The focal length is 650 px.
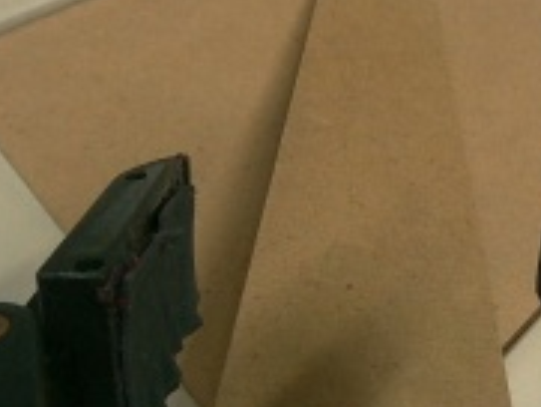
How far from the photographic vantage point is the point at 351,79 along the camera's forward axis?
0.18m

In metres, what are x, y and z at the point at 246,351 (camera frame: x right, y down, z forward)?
(-0.004, 0.028, 0.125)

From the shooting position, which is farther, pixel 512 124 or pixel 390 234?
pixel 512 124

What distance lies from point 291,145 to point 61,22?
80 millimetres

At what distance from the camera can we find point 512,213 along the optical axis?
7.25 inches

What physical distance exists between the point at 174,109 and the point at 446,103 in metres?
0.08

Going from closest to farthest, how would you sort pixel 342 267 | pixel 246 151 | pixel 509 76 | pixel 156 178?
1. pixel 156 178
2. pixel 342 267
3. pixel 246 151
4. pixel 509 76

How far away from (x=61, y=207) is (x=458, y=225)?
97 millimetres

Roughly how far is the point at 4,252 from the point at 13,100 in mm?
45

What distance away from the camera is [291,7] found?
20.7cm

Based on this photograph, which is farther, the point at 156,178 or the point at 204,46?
the point at 204,46

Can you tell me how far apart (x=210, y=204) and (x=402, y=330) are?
61 mm

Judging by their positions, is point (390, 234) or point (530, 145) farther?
point (530, 145)

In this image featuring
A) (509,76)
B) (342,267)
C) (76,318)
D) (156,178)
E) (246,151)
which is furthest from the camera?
(509,76)

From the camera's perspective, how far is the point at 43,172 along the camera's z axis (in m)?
0.17

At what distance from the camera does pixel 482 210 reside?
18.3 centimetres

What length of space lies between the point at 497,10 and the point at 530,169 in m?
0.07

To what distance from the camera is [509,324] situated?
16.8 cm

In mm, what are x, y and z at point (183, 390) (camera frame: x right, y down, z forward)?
(-17, 38, 136)

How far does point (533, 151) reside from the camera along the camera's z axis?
0.20 meters

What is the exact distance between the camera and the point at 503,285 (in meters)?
0.17

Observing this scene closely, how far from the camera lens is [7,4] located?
0.605ft

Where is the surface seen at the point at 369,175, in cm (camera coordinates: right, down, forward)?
(2.5, -0.7, 15.9)
